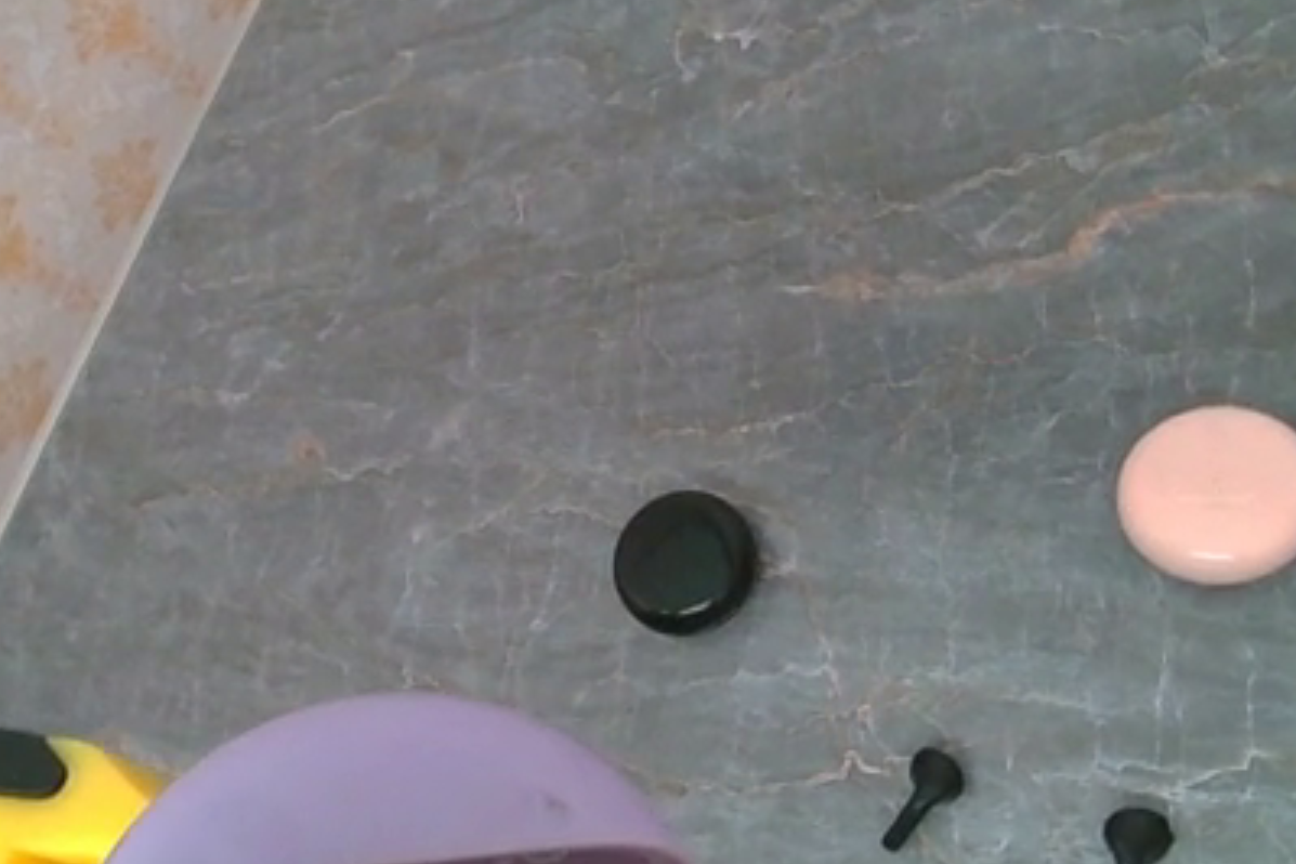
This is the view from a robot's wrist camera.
**Question:** How far should the jaws open to grab the closed black disc case?
A. 19.0 centimetres
B. 4.9 centimetres
C. 2.5 centimetres
D. 9.7 centimetres
**Answer:** B. 4.9 centimetres

**Question:** Please report the distance between the lens and the closed black disc case.
A. 20.4 centimetres
B. 85.3 centimetres
C. 41.7 centimetres
**Answer:** C. 41.7 centimetres

